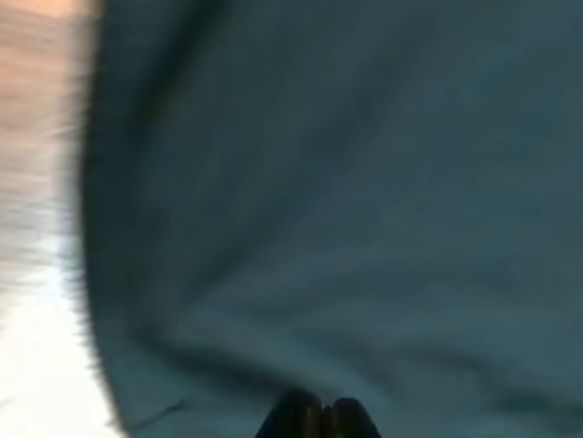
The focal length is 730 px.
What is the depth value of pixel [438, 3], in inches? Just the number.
6.4
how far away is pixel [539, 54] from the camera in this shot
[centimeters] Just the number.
17.4
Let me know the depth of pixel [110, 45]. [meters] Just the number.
0.151
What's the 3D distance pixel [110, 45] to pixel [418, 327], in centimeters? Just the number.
11.5
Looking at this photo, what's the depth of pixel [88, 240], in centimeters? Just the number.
17.2
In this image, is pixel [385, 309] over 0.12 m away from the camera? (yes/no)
yes
